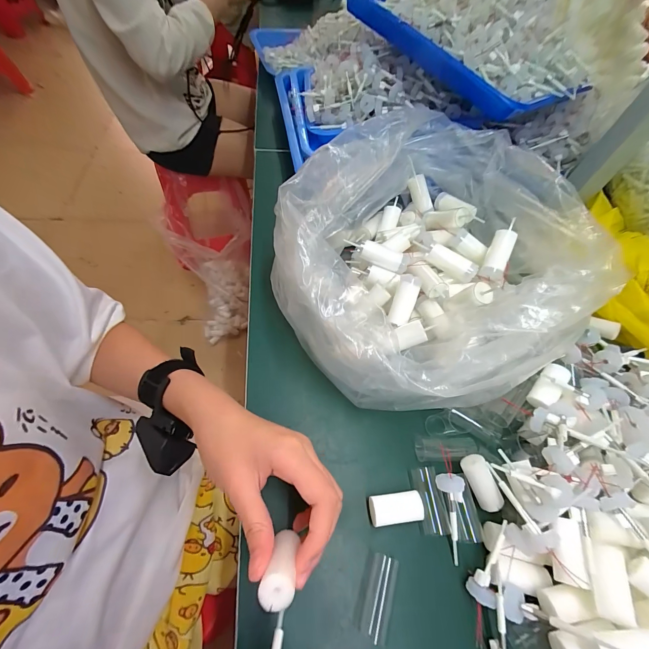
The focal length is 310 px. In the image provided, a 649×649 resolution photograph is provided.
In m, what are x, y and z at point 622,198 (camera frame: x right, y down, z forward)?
(0.397, -0.168, 0.418)

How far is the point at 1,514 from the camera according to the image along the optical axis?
0.214 metres

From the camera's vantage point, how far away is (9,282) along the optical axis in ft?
0.749

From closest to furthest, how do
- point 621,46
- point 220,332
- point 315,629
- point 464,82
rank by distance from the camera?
point 315,629
point 464,82
point 621,46
point 220,332

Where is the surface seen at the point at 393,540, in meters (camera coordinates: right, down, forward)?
(0.055, 0.174, 0.250)

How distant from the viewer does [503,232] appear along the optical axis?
30.4cm

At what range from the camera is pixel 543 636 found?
214mm

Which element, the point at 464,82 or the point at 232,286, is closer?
the point at 464,82

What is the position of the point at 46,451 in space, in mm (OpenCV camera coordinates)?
(-218, 99, 241)

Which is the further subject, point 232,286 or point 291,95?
point 232,286

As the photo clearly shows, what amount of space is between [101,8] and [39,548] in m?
0.878

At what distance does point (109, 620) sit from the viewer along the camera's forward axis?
1.047 ft

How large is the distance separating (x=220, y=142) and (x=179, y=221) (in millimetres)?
307

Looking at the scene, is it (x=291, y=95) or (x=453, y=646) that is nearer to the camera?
(x=453, y=646)

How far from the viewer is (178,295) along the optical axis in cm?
126.3

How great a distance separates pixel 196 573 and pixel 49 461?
9.45 inches

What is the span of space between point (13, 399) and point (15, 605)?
171 millimetres

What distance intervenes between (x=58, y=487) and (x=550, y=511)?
14.99 inches

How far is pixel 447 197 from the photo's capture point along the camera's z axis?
376mm

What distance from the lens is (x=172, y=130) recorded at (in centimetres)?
80.1

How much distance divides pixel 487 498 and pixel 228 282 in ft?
3.639

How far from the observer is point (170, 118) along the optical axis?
78.7cm

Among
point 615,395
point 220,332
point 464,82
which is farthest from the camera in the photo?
point 220,332
